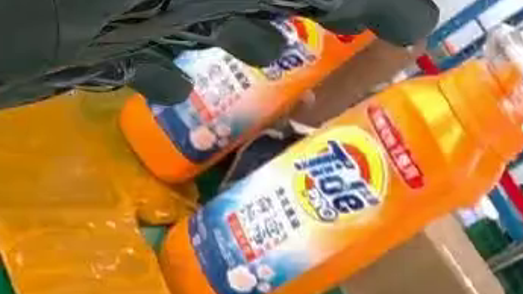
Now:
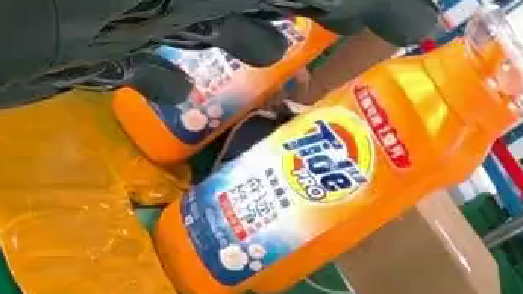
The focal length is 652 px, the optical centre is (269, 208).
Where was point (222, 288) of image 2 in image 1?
out of view
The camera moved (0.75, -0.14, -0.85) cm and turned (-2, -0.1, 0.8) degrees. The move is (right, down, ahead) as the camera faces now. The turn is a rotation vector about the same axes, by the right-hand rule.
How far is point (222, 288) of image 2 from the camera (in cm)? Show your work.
Match in image 1: out of view, so can't triangulate
Depth by eye ~ 50.3 cm
